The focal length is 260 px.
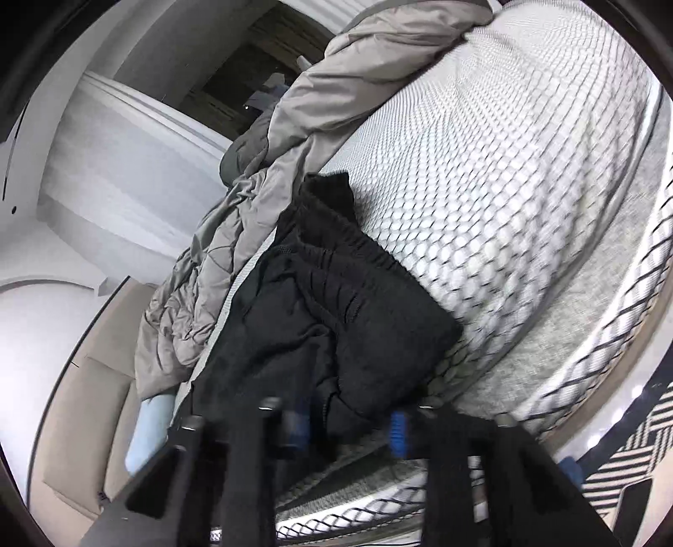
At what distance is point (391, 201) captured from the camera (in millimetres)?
215

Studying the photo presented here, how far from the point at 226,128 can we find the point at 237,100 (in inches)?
17.92

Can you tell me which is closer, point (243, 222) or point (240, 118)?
point (243, 222)

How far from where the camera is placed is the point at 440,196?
0.163 metres

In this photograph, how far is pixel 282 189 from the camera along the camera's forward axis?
0.662 meters

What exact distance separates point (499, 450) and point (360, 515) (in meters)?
0.116

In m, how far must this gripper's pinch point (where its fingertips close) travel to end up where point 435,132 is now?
0.235

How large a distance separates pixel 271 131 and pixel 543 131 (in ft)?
2.394

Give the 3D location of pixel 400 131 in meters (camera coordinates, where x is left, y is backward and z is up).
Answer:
(-0.075, -0.300, 0.214)

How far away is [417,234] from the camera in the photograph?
16.1 cm

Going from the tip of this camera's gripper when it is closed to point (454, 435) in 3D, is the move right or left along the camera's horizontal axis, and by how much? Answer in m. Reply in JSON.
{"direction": "right", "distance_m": 0.031}

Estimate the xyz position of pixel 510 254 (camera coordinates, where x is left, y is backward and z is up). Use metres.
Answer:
(-0.075, -0.101, 0.017)

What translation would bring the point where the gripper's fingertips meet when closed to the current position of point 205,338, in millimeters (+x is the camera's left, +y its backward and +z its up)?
(500, -714, -134)

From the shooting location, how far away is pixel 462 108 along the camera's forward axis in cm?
19.9

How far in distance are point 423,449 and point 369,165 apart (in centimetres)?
33.4

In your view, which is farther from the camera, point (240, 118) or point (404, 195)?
point (240, 118)

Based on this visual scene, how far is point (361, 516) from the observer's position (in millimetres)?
116

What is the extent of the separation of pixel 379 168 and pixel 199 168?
188.7cm

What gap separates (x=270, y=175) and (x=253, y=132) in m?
0.247

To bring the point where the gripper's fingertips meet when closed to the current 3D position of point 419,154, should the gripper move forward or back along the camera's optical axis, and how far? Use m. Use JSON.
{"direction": "forward", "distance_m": 0.093}

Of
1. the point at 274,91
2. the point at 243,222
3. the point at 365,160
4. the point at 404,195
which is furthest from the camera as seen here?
the point at 274,91

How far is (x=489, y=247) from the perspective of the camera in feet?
0.360

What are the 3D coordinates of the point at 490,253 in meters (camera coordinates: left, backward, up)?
(-0.068, -0.108, 0.018)

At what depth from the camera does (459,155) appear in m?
0.168

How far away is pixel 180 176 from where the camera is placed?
62.65 inches

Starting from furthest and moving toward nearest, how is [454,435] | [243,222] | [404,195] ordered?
1. [243,222]
2. [404,195]
3. [454,435]

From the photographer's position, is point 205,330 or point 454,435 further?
point 205,330
